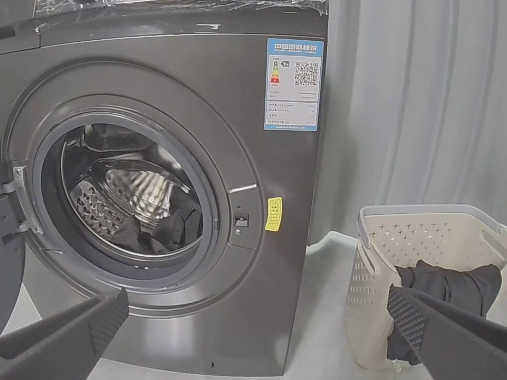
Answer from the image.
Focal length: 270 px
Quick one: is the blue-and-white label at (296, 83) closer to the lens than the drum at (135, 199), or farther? Closer
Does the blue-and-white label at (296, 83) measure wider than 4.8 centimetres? Yes
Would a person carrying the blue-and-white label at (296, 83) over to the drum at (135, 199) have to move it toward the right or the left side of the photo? Left
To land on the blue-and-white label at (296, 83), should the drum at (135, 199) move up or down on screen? Up
